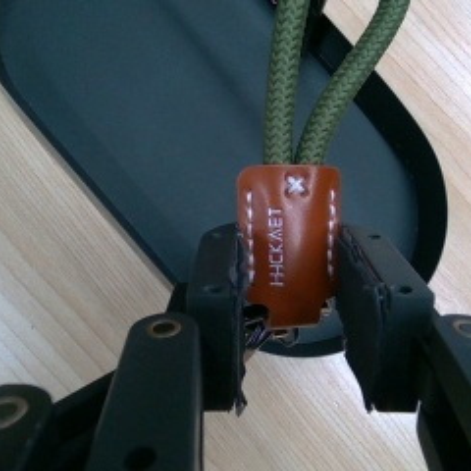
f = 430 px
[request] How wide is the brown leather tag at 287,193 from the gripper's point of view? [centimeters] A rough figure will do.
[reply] Maybe 2 cm.
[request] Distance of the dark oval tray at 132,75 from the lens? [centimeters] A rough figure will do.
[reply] Around 25 cm.
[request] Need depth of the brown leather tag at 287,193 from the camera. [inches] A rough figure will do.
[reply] The brown leather tag at 287,193 sits about 4 in away.
